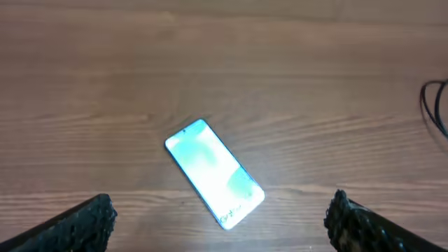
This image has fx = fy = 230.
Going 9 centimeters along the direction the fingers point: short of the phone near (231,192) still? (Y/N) Y
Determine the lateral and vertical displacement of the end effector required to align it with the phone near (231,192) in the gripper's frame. 1.0 centimeters right; 15.6 centimeters down
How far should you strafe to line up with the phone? 1.0 centimeters right
